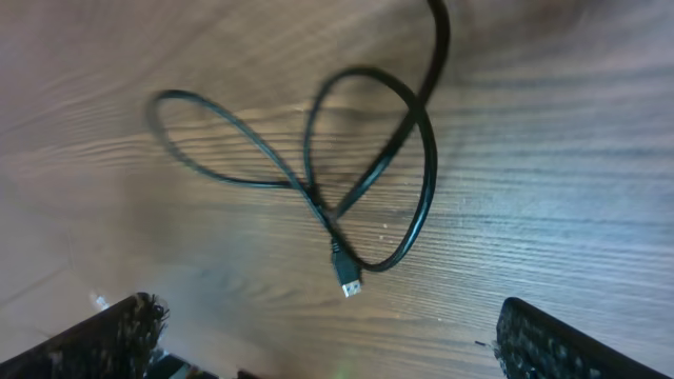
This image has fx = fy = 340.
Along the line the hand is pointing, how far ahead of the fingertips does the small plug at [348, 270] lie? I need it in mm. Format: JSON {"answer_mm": 128}
